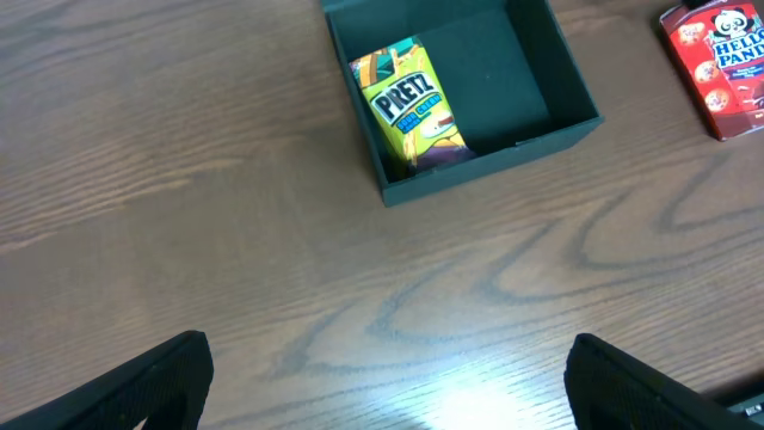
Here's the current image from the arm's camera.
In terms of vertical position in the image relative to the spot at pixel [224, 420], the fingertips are further up.
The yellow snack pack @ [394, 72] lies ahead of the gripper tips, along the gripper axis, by 0.347 metres.
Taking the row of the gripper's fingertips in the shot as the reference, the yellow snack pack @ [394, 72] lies above it.
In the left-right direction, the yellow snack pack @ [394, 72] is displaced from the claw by 0.009 metres to the right.
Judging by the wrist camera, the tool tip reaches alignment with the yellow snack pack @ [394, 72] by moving up.
